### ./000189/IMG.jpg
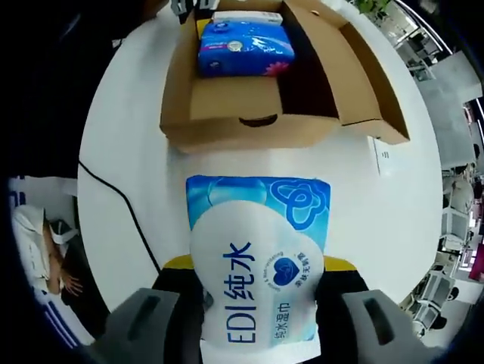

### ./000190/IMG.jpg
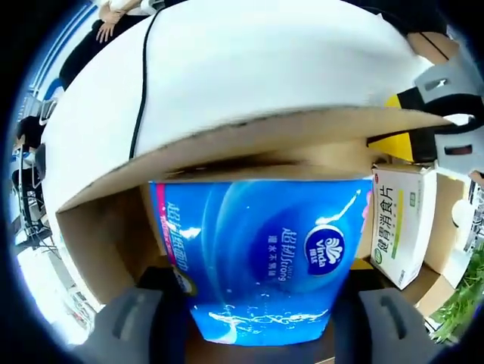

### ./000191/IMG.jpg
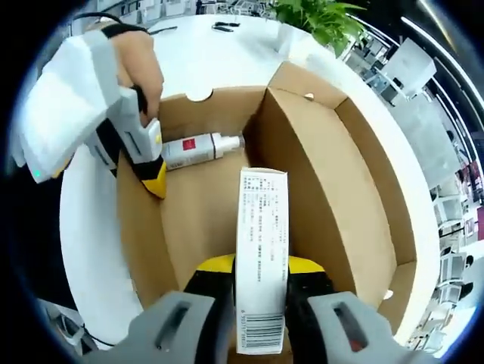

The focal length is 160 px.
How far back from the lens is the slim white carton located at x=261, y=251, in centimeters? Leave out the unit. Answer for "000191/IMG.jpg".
8.3
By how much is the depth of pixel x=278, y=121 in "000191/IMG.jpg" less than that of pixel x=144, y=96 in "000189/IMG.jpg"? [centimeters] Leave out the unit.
2.8
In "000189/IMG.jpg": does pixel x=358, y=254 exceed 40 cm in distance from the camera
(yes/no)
no
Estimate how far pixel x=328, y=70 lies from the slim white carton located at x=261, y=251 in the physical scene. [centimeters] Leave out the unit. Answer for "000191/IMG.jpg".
69.9
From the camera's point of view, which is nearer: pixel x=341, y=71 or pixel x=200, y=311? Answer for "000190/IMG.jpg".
pixel x=200, y=311
